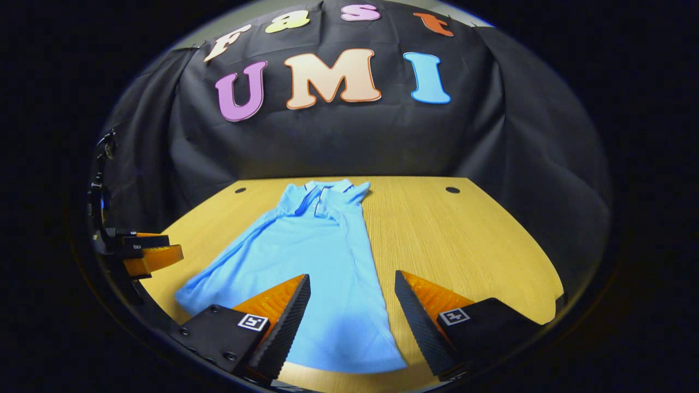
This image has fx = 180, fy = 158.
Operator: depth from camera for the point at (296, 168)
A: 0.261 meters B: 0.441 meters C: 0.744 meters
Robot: C
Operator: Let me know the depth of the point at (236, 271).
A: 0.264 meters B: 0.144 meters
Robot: A
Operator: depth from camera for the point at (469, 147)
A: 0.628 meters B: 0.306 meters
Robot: A
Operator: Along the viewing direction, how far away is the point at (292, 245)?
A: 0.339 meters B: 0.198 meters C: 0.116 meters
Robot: A
